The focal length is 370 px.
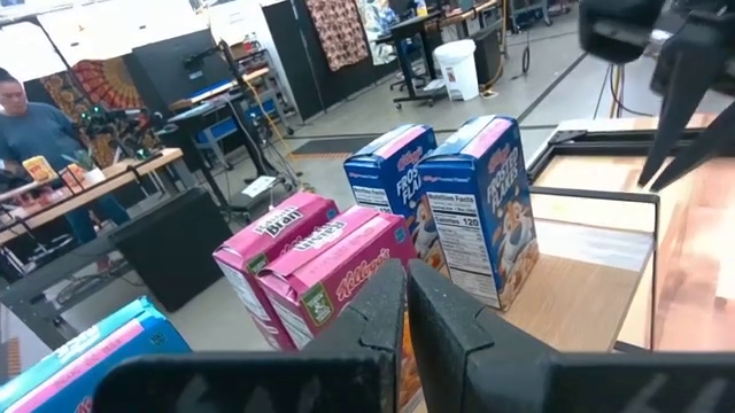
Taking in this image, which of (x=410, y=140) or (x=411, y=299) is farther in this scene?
(x=410, y=140)

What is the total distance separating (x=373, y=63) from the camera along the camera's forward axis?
5812 millimetres

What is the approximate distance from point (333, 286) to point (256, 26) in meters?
5.560

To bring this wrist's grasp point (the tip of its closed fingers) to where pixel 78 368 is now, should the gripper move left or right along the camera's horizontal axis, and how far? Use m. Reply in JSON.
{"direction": "left", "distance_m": 0.139}

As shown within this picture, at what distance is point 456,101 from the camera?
166.38 inches

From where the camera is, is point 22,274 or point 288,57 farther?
point 288,57

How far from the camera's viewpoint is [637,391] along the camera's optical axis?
0.036 metres

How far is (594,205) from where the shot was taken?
13.45 inches

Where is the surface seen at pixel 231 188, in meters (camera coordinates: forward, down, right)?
(3.736, -0.215, -1.402)

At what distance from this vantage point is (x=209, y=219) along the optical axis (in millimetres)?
2360

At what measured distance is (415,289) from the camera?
3.44 inches

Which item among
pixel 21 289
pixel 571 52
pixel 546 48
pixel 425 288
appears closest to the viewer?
pixel 425 288

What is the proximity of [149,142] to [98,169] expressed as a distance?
535 mm

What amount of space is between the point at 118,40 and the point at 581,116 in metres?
4.668

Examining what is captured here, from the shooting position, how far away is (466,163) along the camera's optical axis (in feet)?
0.726

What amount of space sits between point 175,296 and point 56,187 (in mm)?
959

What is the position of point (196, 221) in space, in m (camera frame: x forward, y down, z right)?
(2.312, 0.074, -1.084)

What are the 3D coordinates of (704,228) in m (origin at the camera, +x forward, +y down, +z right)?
(0.469, 0.024, 0.426)

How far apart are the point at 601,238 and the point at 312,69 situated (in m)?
5.430

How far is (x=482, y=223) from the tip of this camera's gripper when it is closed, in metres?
0.141

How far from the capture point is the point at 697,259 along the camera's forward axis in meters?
0.434

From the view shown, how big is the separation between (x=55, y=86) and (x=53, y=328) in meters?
2.453

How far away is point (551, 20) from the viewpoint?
561.8 cm

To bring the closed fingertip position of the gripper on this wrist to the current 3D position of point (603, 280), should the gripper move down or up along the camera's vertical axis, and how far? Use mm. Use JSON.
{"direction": "down", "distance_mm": 32}

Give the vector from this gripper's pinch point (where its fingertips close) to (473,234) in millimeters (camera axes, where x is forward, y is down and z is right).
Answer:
(136, -3, 58)

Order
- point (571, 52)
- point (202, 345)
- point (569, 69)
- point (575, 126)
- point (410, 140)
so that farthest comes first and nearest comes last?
point (571, 52) → point (569, 69) → point (202, 345) → point (575, 126) → point (410, 140)

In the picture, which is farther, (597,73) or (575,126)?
(597,73)
